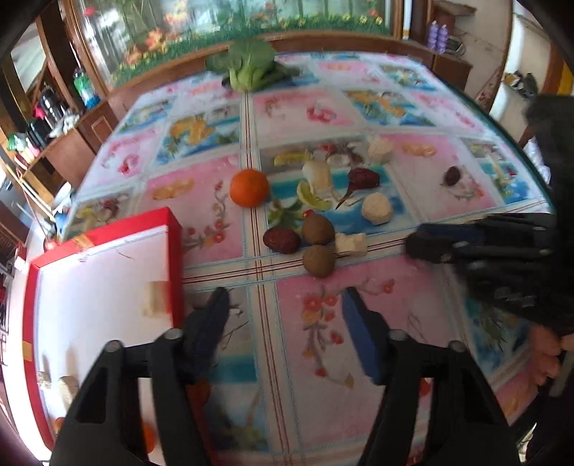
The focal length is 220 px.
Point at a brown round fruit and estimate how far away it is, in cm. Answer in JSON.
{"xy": [318, 257], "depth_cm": 14.2}
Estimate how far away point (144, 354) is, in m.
0.064
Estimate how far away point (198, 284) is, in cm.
15.9
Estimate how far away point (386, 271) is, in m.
0.150
